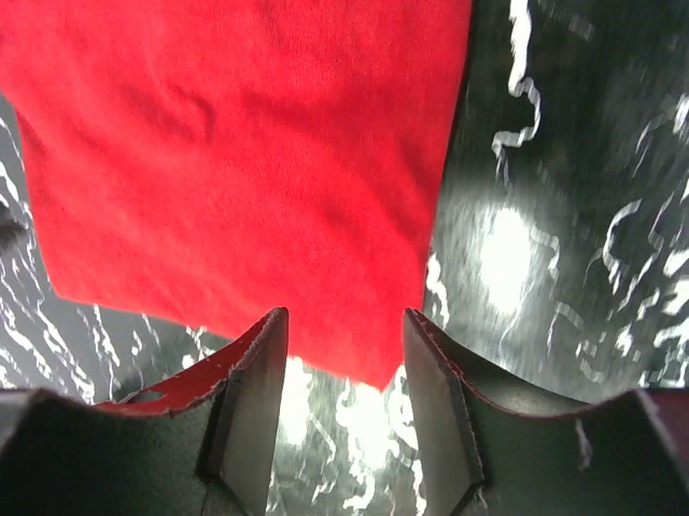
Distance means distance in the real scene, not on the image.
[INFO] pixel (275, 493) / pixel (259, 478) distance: 12.6 inches
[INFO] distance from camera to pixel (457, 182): 7.4 inches
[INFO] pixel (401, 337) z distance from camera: 8.5 inches
